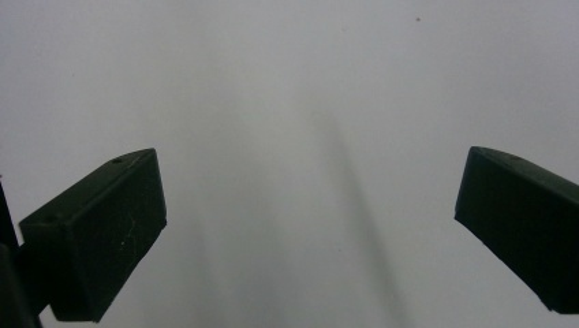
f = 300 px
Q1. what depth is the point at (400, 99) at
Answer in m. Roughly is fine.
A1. 0.18 m

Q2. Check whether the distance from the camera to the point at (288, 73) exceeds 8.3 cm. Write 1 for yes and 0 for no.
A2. 1

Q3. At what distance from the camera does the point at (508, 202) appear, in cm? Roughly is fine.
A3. 7 cm

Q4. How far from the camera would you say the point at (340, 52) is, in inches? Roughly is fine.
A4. 7 in

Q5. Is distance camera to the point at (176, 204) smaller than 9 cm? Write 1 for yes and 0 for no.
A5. 0

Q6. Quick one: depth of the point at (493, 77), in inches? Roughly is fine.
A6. 7 in

